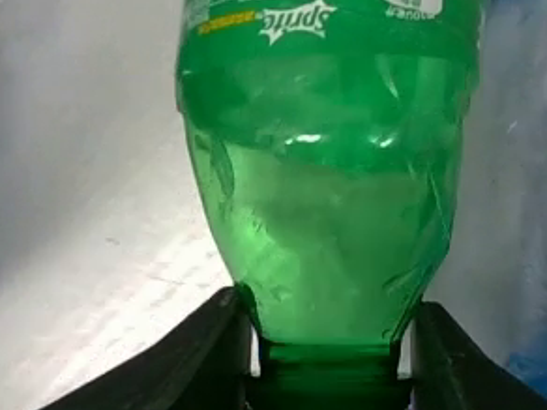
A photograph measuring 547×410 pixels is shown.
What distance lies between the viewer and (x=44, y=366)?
218mm

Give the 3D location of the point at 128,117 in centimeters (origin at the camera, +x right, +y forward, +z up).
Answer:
(-4.0, 21.2, 2.4)

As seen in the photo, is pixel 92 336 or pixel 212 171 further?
pixel 92 336

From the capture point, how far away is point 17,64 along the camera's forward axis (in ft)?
0.71

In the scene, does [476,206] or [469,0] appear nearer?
[469,0]

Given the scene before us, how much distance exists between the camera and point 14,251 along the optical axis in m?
0.22

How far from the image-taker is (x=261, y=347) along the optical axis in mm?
139

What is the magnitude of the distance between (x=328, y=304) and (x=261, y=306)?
0.01 m

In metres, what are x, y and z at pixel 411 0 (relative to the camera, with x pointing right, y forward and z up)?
(0.024, 0.125, 0.035)

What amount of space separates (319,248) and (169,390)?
44 mm

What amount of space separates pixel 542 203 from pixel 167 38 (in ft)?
0.37

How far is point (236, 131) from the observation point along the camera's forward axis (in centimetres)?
12.9

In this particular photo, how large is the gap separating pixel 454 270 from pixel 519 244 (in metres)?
0.02

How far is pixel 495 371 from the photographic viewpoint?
0.323 ft

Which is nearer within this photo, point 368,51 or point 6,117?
point 368,51

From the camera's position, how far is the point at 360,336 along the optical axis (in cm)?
13.2

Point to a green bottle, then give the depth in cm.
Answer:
[332, 113], 12.4 cm

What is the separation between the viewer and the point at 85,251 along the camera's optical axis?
0.21 metres
